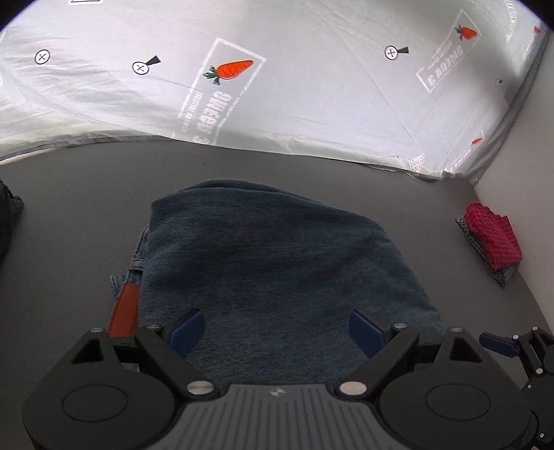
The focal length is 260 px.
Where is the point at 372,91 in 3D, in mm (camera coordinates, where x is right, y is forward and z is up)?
(170, 371, 284)

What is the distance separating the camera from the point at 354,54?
30.0 centimetres

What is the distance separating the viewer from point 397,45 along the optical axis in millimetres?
289

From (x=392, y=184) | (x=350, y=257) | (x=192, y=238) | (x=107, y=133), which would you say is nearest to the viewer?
(x=192, y=238)

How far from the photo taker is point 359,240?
0.915 feet

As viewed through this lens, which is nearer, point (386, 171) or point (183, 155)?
point (183, 155)

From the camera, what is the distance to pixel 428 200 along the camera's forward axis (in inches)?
23.97

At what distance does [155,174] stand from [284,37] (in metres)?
0.275

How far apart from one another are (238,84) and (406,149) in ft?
1.461

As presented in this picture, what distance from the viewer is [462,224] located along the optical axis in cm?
58.5

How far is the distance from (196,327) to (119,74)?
382 millimetres

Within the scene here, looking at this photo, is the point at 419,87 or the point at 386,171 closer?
the point at 419,87

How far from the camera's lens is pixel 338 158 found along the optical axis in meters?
0.545

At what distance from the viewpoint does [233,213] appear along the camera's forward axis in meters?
0.199

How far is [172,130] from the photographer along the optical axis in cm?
38.4

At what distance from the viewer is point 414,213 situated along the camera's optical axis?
0.526m

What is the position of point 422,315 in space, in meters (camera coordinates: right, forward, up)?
(0.169, 0.258, -0.074)

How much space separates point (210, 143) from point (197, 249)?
0.319m

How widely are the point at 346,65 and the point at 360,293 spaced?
1.125ft

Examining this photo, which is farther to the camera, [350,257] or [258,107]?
[258,107]

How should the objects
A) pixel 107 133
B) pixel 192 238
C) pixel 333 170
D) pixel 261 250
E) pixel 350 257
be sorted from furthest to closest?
pixel 333 170 > pixel 107 133 > pixel 350 257 > pixel 261 250 > pixel 192 238

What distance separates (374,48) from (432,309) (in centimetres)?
39.6

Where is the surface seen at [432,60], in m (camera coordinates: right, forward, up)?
(0.292, 0.314, 0.356)
